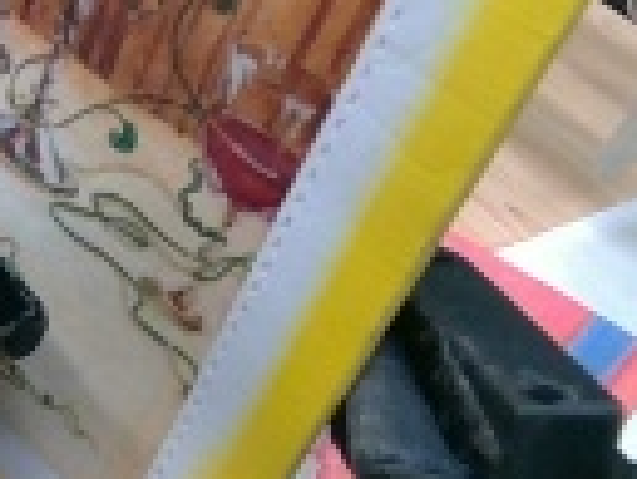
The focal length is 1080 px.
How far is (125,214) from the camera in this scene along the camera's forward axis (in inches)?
3.13

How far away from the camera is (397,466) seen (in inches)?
3.05

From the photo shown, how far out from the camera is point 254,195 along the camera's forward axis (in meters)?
0.075

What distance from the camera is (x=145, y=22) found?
75 mm

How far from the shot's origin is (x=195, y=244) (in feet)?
0.255

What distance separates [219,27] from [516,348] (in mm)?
30

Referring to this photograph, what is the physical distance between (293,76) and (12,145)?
0.025 metres

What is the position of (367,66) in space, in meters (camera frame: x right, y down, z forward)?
(0.003, -0.011, 0.070)

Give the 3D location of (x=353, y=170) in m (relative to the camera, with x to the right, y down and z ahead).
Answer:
(0.002, -0.004, 0.072)

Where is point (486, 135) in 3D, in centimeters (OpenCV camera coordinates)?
(1.0, -0.6, 6.8)

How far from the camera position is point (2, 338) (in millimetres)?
87

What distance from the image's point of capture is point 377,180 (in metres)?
0.072

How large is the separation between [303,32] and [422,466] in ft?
0.101

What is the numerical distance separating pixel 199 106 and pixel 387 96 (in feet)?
0.043

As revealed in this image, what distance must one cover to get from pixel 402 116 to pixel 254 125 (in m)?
0.010

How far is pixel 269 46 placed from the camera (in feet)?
0.235

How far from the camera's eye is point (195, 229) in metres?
0.078

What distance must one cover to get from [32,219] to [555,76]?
378mm
